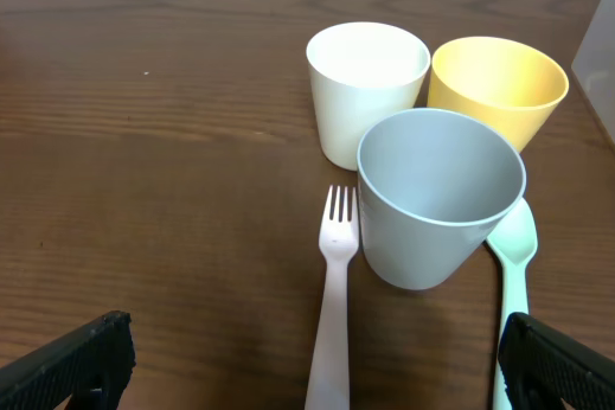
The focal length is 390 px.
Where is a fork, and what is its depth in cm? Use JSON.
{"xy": [344, 225], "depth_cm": 25.3}
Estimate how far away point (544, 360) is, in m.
0.074
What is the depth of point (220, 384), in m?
0.197
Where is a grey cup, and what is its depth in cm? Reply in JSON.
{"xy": [441, 167], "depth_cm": 21.9}
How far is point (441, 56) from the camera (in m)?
0.239
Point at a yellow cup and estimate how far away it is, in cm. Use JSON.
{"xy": [499, 82], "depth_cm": 25.8}
